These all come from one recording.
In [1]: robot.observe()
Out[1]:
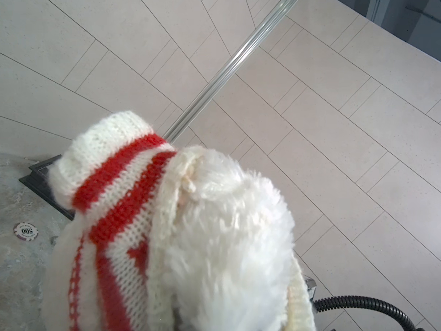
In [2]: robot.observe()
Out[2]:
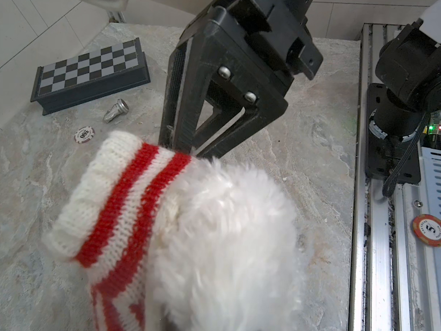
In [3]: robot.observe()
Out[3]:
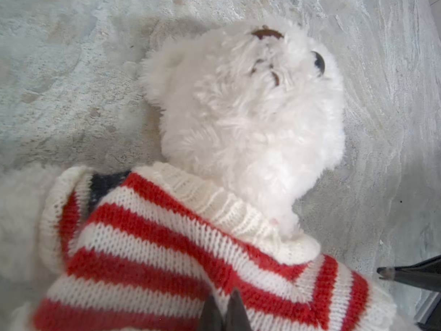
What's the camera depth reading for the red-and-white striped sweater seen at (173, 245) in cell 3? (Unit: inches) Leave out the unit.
3.9
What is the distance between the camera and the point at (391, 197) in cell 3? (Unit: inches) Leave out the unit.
12.4
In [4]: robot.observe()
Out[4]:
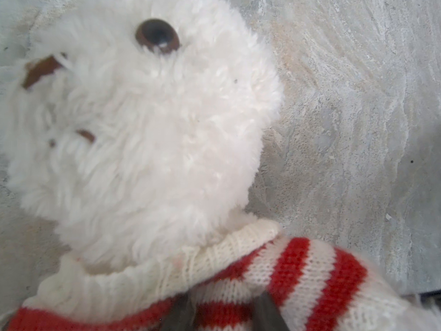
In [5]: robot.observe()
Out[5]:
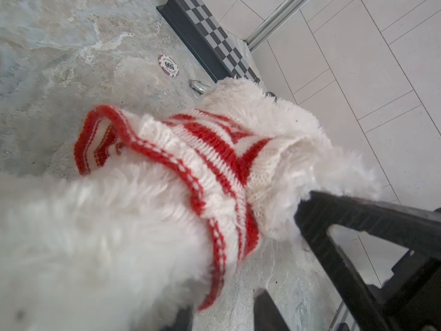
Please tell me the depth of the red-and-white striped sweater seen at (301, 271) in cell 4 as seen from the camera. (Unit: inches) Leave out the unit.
3.2
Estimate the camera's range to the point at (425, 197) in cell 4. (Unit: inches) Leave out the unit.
10.1
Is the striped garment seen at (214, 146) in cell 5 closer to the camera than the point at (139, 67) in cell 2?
yes
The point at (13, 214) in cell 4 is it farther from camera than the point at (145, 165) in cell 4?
yes
